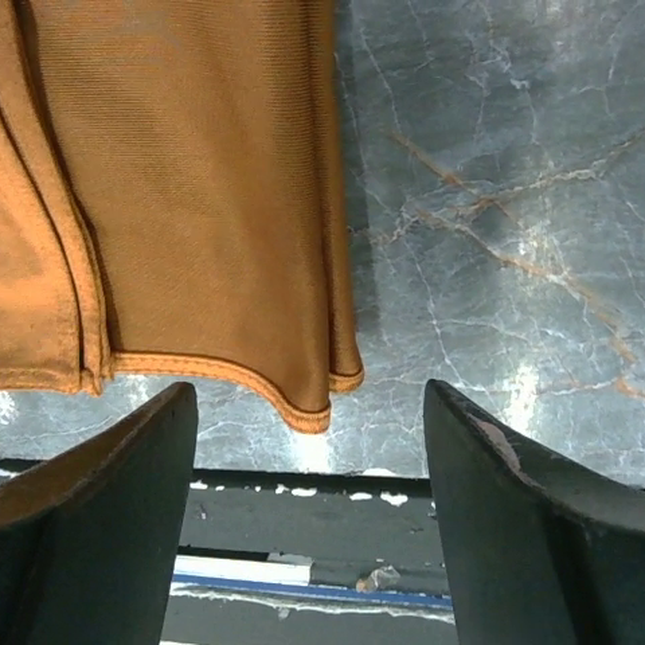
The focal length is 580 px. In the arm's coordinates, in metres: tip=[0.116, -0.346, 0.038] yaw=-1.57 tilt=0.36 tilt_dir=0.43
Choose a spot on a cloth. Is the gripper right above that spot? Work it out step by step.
Cloth: pixel (61, 157)
Going straight down, the gripper lands at: (315, 363)
Error right in the picture ≈ -0.068 m
Error up in the picture ≈ 0.052 m
Picture right, in the arm's axes = (cos(yaw), sin(yaw)) = (cos(-1.57), sin(-1.57)) = (0.001, -1.000)
Picture up, in the arm's axes = (-sin(yaw), cos(yaw)) = (1.000, 0.001)
Move = error right × picture right + error up × picture up = -0.068 × (0.001, -1.000) + 0.052 × (1.000, 0.001) = (0.052, 0.068) m
Target = tip + move = (0.116, -0.346) + (0.052, 0.068) = (0.168, -0.278) m
Distance to move = √(0.052² + 0.068²) = 0.086 m
Lined up (within 0.02 m)? 0.086 ≥ 0.02, so no
